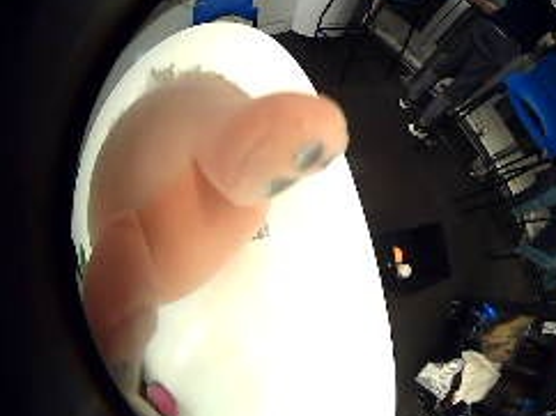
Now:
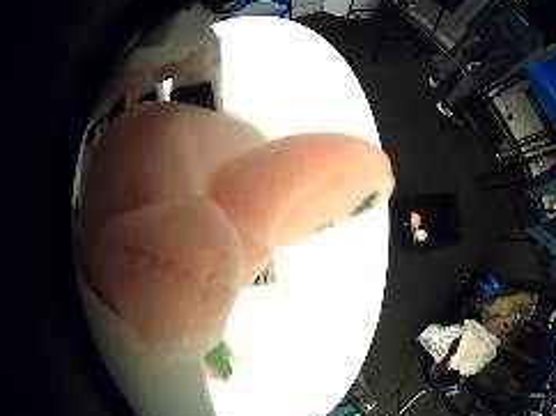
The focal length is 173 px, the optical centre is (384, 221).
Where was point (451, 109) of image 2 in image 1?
[424, 130]
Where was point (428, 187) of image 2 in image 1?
[407, 217]
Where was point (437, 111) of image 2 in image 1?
[410, 134]
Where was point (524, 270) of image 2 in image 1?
[512, 284]
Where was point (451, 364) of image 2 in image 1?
[456, 398]
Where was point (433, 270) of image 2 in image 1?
[422, 305]
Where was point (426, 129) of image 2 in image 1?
[400, 155]
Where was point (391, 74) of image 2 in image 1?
[360, 97]
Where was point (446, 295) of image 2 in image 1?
[439, 328]
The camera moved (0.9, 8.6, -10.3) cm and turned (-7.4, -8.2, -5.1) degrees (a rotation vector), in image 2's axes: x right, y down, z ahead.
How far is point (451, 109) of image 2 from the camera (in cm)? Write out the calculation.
Same point in image 1: (424, 130)
Lens distortion: too large to triangulate
Estimated depth ≈ 121.4 cm
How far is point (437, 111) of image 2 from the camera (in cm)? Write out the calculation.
Same point in image 1: (410, 134)
Lens distortion: too large to triangulate
Estimated depth ≈ 124.1 cm
